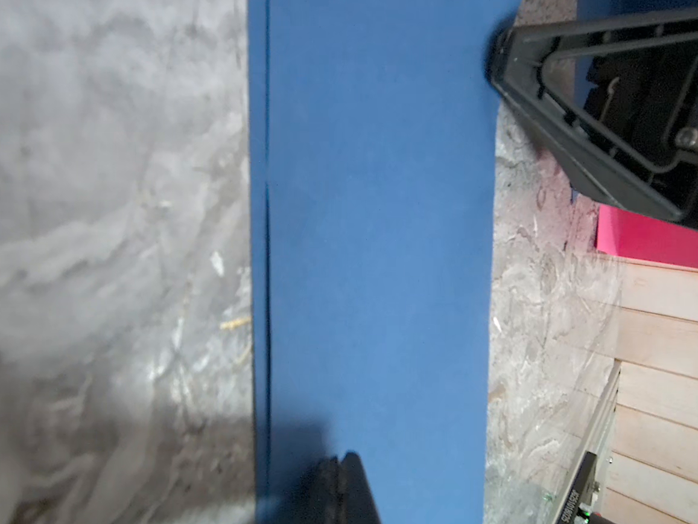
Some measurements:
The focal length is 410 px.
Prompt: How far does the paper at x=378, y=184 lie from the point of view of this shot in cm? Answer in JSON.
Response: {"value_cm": 9.5}

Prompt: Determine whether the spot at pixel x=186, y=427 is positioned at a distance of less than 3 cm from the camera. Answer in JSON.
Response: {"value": false}

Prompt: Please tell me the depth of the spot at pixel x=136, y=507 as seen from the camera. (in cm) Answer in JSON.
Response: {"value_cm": 6.4}

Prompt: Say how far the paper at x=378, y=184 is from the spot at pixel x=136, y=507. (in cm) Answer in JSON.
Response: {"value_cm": 7.2}

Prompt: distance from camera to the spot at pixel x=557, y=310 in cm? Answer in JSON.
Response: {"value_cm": 25.7}

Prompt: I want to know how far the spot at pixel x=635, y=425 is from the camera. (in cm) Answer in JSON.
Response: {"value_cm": 63.9}

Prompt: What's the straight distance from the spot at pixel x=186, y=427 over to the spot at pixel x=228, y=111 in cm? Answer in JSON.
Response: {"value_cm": 4.9}

